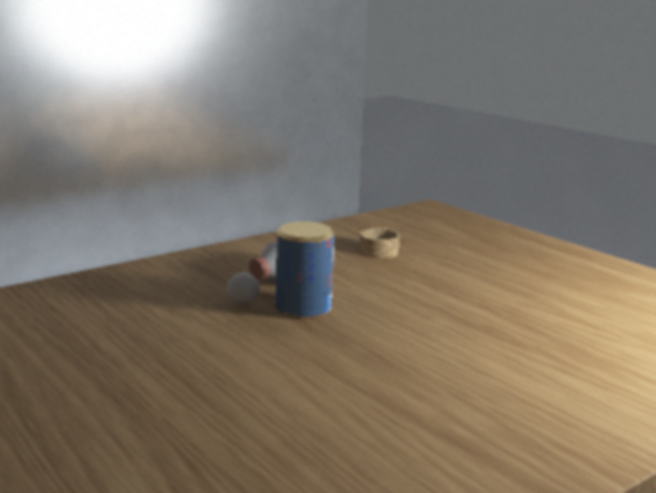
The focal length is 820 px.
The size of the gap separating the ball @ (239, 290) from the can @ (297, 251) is 2.2 cm.
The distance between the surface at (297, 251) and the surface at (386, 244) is 28.5 cm.
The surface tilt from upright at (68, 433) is 90°.
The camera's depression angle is 19°.
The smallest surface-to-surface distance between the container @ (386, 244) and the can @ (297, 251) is 19.5 cm.
